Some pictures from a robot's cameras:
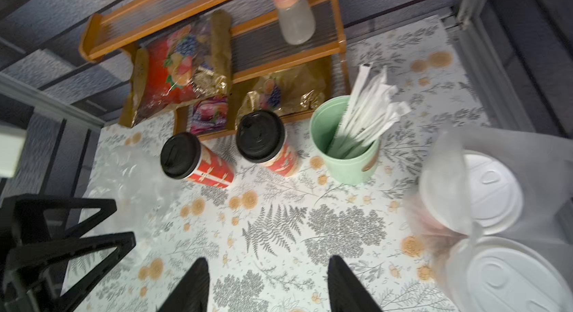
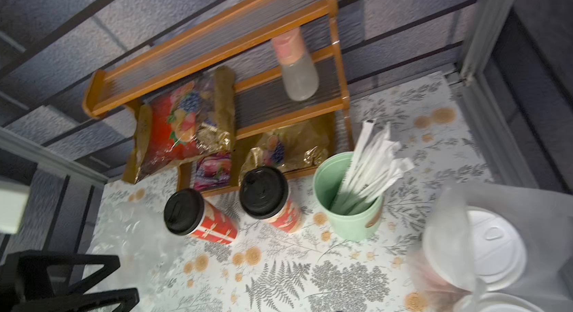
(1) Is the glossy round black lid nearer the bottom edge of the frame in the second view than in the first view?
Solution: Yes
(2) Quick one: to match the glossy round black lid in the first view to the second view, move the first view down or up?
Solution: Down
